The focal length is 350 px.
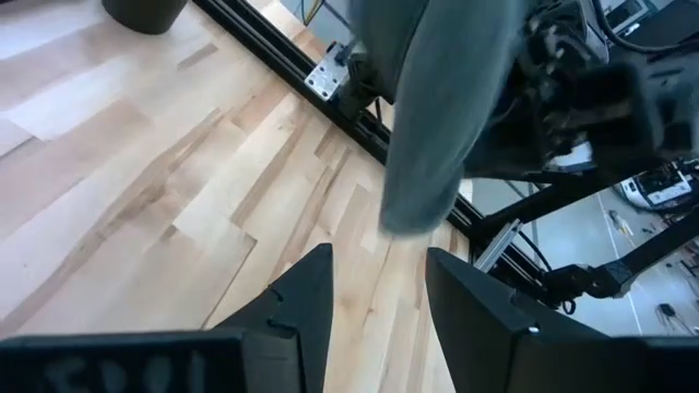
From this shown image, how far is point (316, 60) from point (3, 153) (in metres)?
0.478

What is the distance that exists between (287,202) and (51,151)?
25.3 centimetres

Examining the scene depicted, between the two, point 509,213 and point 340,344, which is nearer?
point 340,344

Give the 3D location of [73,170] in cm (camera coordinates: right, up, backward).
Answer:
(-26.8, 2.8, -33.6)

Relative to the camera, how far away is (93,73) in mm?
392

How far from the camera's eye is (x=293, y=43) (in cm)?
63.7

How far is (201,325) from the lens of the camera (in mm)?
345

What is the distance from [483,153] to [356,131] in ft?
1.259

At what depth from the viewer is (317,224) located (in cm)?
49.4

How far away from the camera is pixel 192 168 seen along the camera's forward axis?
0.415 meters

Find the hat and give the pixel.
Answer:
(437, 109)

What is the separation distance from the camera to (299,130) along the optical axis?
0.559 metres

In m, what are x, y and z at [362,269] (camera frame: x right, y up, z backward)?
(0.014, -0.099, -0.507)

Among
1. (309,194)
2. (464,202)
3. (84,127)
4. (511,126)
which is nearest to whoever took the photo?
(511,126)

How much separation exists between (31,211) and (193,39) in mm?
322

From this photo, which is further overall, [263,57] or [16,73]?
[263,57]

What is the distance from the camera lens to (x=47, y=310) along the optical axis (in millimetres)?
280

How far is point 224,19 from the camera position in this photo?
553 mm
